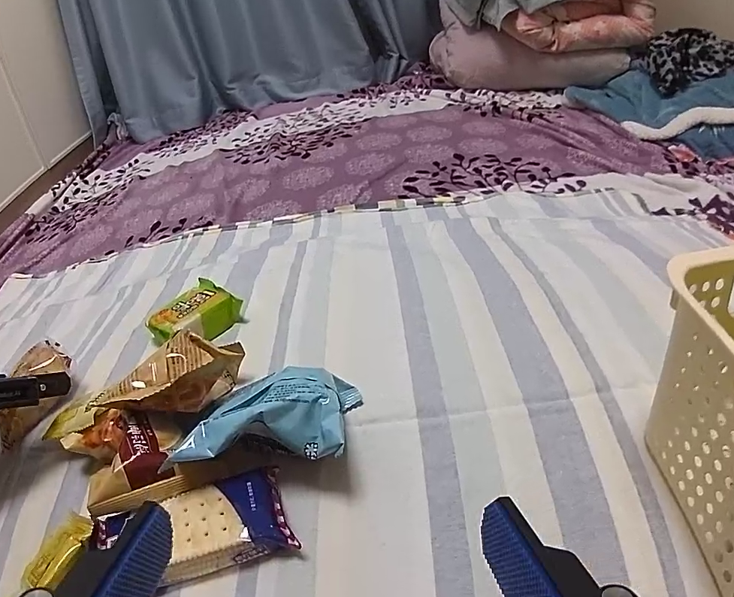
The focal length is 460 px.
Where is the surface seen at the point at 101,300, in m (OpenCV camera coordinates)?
(-0.315, -0.008, 0.491)

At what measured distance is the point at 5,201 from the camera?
93.1 cm

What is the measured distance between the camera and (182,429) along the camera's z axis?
255 mm

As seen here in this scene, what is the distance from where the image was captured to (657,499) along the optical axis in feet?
0.625

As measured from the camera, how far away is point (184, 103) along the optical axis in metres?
1.323

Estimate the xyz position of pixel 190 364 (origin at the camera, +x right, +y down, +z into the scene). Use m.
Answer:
(-0.101, 0.036, 0.250)

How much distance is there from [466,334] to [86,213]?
1.006 m

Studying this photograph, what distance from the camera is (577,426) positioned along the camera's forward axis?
23.8cm

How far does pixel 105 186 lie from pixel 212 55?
56.6cm

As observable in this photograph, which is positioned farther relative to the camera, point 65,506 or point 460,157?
point 460,157

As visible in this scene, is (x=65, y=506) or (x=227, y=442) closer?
(x=227, y=442)

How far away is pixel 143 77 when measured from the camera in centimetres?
127.9

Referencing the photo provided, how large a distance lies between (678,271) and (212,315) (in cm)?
32.0

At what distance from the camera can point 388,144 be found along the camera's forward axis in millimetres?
922

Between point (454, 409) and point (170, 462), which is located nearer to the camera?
point (170, 462)

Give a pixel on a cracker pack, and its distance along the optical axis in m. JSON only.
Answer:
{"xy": [215, 524], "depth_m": 0.200}

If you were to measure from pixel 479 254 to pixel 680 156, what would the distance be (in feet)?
2.399

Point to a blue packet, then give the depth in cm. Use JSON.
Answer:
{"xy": [276, 415], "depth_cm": 21.1}

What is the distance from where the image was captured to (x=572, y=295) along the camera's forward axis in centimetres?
34.1
